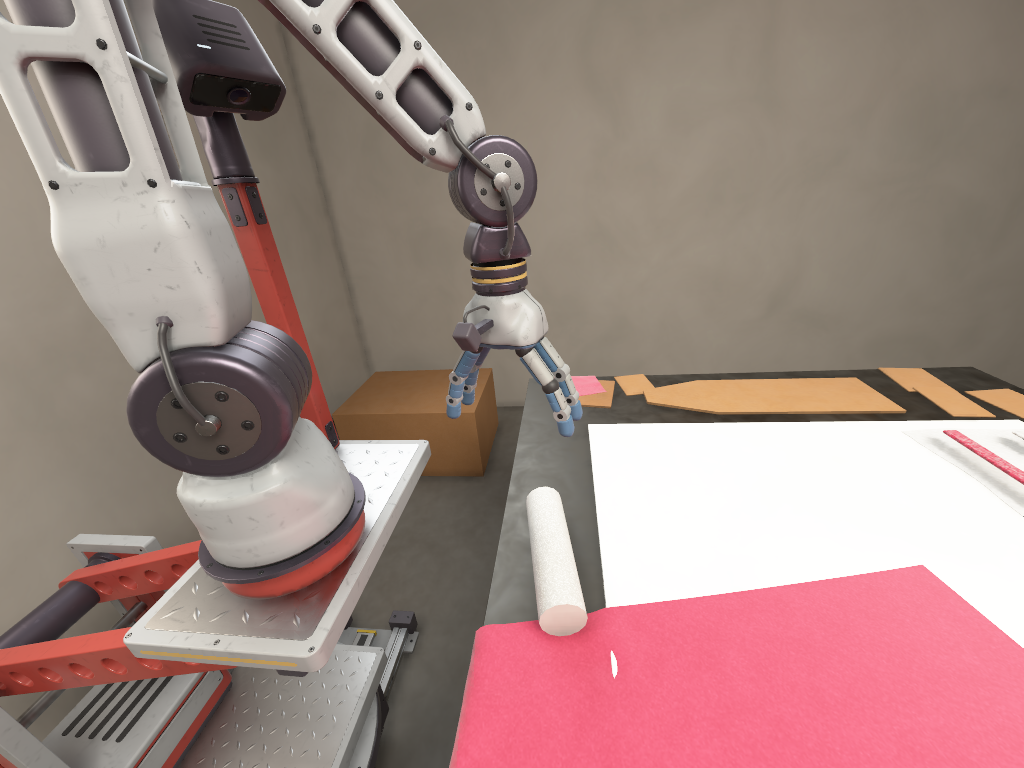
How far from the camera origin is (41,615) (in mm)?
644

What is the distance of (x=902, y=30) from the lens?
5.085ft

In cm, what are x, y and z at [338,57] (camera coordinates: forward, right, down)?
(29.7, -12.9, -24.2)

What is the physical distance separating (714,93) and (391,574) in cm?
232.6

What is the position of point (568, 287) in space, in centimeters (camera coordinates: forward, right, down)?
(212.9, 30.0, -51.3)

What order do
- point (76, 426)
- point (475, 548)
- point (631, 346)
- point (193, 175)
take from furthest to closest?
point (631, 346) → point (475, 548) → point (76, 426) → point (193, 175)

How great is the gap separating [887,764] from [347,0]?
743 mm

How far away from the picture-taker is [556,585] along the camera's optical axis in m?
0.468

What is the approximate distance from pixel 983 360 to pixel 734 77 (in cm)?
191.4

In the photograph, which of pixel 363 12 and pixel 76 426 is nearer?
pixel 363 12

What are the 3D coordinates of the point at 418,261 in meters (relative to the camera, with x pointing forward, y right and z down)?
(2.162, -0.505, -0.661)

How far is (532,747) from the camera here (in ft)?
1.242

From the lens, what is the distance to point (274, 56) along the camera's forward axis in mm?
1739

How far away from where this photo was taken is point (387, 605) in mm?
1326

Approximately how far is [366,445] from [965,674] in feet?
2.510

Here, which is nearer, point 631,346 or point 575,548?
point 575,548

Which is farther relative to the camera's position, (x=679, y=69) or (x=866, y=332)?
(x=866, y=332)

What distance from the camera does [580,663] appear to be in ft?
1.447

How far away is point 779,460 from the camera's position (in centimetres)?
70.8

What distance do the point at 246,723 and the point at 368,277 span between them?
1.935 metres

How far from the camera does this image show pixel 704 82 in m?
1.689

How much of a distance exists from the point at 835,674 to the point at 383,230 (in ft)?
7.440

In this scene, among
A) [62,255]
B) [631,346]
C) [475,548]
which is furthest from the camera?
[631,346]
